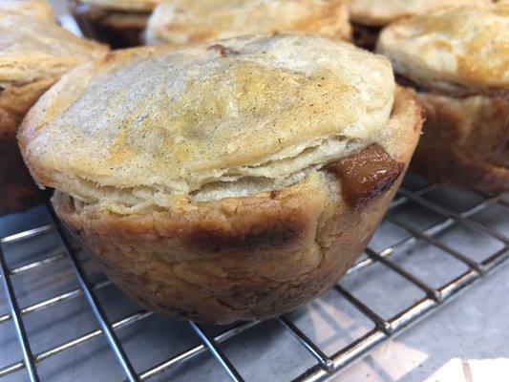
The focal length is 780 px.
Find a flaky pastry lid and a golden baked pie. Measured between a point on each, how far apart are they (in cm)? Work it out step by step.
Flaky pastry lid: at (206, 113), depth ≈ 18.0 cm
Golden baked pie: at (225, 169), depth ≈ 17.2 cm
Offset across the image ≈ 1.4 cm
Depth offset = 18.0 - 17.2 = 0.8 cm
Total distance = √(offset across the image² + depth offset²) = √(1.4² + 0.8²) = 1.6 cm
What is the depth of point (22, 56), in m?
0.230
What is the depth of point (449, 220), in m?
0.244
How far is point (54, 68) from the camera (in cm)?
23.5
